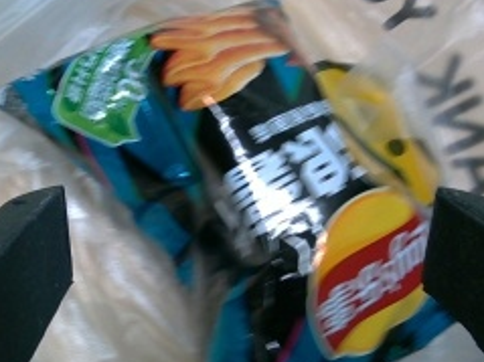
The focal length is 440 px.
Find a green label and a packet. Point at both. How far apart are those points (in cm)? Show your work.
Green label: at (102, 92), depth ~ 17.7 cm
Packet: at (248, 140), depth ~ 14.6 cm
Offset in the image plane ~ 6.0 cm
Depth offset = 17.7 - 14.6 = 3.1 cm
Straight-line distance = sqrt(offset in the image plane**2 + depth offset**2) = sqrt(6.0**2 + 3.1**2) = 6.8 cm
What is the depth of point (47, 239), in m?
0.087
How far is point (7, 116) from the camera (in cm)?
20.3
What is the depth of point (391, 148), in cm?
25.0
